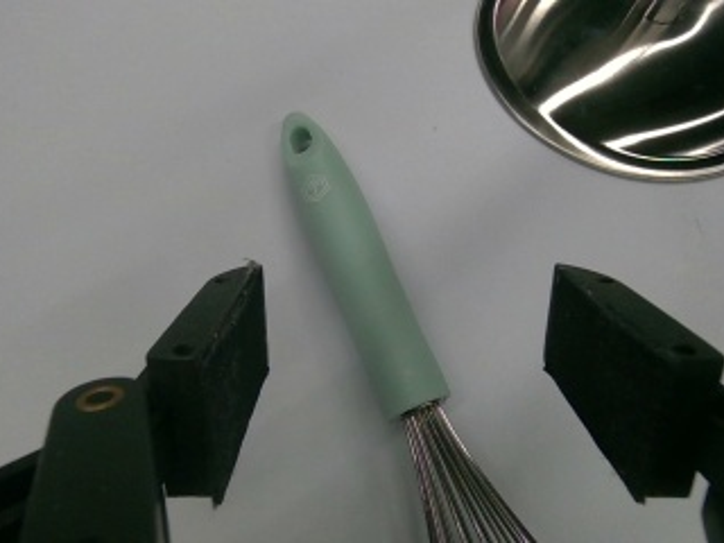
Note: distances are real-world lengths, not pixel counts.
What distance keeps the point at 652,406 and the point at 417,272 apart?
0.399 ft

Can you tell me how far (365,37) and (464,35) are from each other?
4.7 cm

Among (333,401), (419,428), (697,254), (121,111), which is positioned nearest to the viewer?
(419,428)

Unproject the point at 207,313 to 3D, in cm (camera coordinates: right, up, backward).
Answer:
(-2.6, -0.7, -8.1)

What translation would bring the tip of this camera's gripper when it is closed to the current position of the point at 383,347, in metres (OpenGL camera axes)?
(-0.001, -0.016, -0.040)

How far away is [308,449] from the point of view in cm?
16.7

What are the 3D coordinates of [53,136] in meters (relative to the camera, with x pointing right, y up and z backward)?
(-0.134, 0.058, -0.210)

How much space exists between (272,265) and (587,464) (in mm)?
132

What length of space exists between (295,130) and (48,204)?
106 millimetres

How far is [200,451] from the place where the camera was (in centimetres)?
7.1

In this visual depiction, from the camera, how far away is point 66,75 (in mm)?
222

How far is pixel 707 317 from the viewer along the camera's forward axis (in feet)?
0.606

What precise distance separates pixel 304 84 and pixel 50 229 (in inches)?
4.82

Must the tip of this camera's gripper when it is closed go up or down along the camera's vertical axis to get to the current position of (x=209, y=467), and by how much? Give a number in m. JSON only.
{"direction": "down", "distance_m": 0.021}

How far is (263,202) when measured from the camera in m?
0.199

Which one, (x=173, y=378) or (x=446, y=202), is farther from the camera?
(x=446, y=202)

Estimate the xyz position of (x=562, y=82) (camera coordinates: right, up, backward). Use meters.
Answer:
(0.088, 0.083, -0.217)

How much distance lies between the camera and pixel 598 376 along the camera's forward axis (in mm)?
85

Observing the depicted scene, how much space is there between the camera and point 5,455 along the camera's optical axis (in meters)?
0.165

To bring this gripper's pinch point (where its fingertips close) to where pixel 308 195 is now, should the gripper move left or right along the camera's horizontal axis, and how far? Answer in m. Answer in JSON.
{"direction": "left", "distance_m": 0.027}

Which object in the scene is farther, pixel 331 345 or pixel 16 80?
pixel 16 80

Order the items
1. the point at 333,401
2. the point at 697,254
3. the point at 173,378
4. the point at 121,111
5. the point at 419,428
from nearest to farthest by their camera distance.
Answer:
the point at 173,378
the point at 419,428
the point at 333,401
the point at 697,254
the point at 121,111

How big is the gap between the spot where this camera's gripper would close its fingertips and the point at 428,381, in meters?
0.043

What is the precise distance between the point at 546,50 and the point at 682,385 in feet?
0.649

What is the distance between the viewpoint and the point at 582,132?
0.209 metres

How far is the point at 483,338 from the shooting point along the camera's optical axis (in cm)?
18.1

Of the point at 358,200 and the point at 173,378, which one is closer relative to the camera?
the point at 173,378
